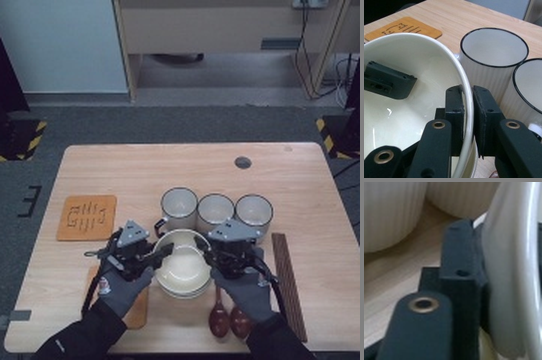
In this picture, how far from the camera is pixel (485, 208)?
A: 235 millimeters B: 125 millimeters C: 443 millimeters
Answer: A
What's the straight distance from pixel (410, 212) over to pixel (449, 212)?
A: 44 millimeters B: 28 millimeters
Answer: A
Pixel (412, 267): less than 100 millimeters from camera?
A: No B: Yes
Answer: A
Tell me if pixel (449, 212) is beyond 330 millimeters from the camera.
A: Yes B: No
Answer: B
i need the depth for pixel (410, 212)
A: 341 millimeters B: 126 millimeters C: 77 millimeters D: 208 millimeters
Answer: D
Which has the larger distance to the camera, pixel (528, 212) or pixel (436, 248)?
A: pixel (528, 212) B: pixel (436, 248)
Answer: B
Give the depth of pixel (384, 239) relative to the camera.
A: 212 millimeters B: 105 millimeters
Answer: A
